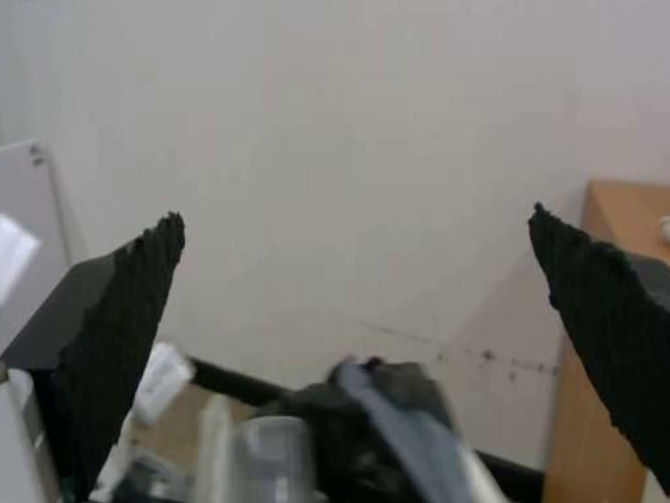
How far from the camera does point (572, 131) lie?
0.59m

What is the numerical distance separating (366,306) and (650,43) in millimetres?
494

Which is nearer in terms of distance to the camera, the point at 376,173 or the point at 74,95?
the point at 376,173

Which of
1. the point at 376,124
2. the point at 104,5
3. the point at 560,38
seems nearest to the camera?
the point at 560,38

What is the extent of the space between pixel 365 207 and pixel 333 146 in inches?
3.69

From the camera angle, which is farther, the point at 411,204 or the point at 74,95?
the point at 74,95

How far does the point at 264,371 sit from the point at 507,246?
0.52m

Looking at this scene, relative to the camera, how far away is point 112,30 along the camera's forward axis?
2.675 feet

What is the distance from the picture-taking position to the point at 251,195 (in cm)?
80.2

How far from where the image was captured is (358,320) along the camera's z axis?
2.601 feet

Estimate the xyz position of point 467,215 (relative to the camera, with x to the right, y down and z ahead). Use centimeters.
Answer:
(20.5, -4.3, 67.0)

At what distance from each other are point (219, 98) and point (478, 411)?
621 millimetres

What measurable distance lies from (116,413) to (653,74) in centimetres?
66.3

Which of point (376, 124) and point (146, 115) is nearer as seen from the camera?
point (376, 124)

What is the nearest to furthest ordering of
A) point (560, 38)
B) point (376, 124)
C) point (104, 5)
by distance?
point (560, 38)
point (376, 124)
point (104, 5)

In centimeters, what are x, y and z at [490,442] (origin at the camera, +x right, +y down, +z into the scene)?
(27.4, 25.2, 76.7)

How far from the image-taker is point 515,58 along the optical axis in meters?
0.59

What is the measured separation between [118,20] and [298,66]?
1.271ft

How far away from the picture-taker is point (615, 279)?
0.313 feet

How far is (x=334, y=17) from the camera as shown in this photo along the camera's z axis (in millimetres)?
655

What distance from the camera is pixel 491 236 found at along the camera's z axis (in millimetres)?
666

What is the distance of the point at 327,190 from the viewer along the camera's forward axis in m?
0.74

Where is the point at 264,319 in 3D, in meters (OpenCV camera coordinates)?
(-0.144, 0.103, 0.874)
